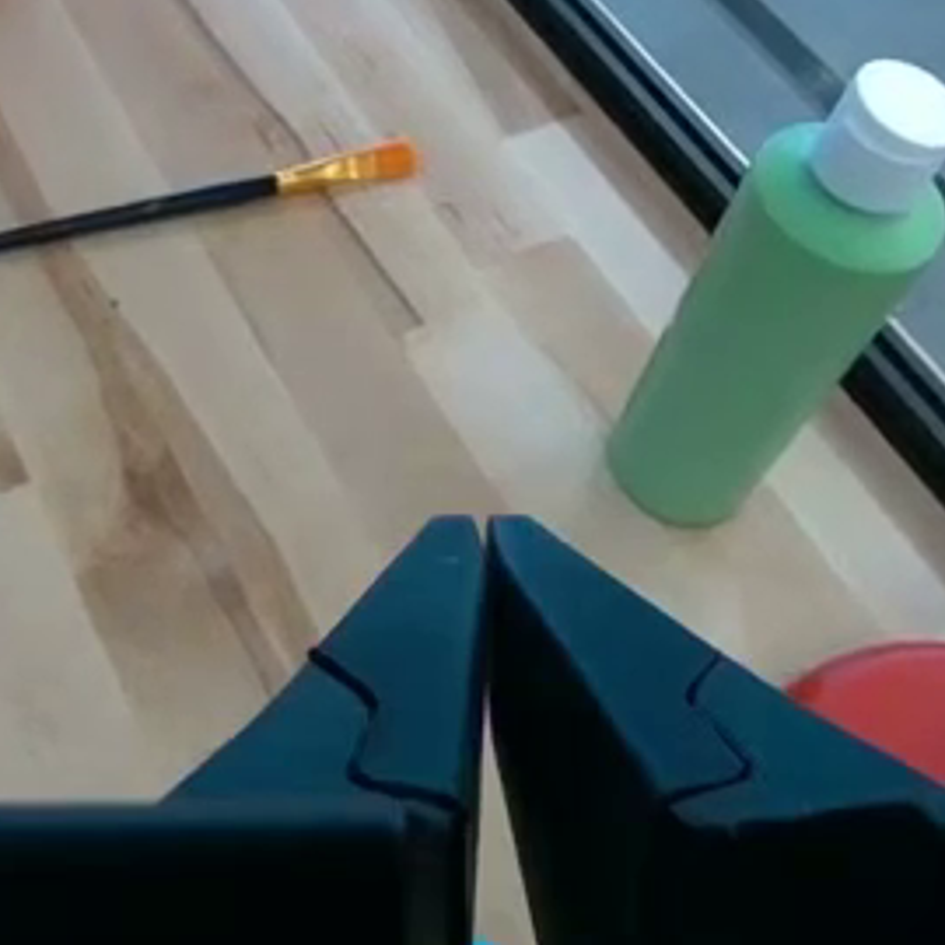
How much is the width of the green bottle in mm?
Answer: 46 millimetres.
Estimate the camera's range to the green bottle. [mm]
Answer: 268 millimetres.
